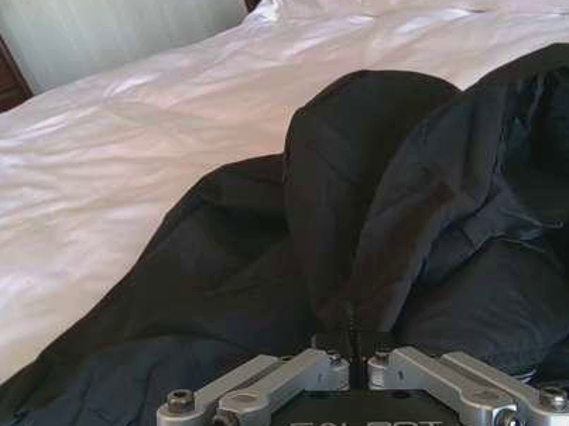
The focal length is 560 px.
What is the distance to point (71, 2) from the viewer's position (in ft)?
10.873

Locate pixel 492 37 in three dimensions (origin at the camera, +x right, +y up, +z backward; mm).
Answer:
(331, 280, -865)

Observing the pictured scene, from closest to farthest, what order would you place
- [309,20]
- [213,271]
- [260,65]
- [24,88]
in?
[213,271]
[260,65]
[309,20]
[24,88]

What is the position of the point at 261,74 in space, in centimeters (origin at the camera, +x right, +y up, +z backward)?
(-4.3, 27.5, -110.7)

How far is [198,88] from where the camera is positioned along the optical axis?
1135 millimetres

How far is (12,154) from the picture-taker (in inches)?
43.02

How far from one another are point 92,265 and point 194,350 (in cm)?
28.7

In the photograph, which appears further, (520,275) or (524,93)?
(524,93)

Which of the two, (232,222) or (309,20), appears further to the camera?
(309,20)

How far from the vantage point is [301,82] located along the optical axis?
3.156 ft

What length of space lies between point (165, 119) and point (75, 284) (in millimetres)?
492

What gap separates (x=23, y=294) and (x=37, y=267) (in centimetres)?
4.2

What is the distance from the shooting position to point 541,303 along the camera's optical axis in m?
0.261

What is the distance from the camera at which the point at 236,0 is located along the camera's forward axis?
386.6 cm

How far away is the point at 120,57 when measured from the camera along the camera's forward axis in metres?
3.537

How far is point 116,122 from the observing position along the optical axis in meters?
1.082

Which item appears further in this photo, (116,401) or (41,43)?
(41,43)

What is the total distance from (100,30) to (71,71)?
30.9 cm

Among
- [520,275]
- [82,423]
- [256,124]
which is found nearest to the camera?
[520,275]

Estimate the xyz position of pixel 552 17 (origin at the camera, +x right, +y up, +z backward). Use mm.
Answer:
(440, 321, -882)

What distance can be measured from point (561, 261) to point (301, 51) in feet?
3.278

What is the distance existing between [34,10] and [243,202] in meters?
3.243

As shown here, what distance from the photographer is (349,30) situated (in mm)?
1226
